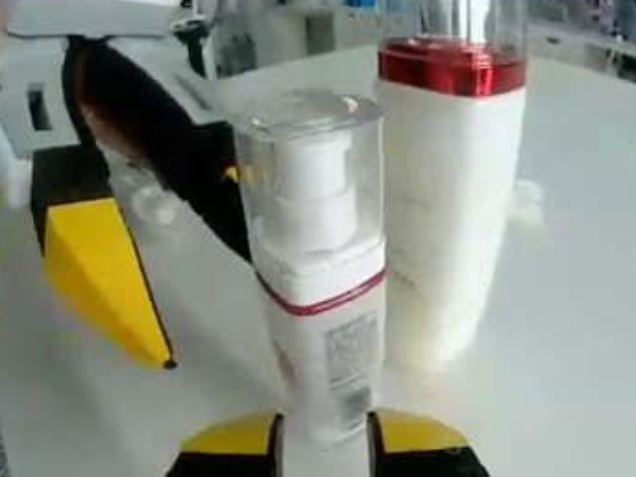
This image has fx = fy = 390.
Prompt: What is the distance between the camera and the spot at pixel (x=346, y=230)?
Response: about 7.9 cm

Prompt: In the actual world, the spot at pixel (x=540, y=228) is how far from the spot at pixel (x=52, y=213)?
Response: about 26.6 cm

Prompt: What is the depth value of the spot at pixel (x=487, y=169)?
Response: about 10.0 cm

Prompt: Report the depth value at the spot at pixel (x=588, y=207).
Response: about 25.2 cm

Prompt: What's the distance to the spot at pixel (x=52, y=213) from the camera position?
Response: about 8.8 cm

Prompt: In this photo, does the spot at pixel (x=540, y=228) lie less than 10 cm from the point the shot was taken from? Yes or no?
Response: no

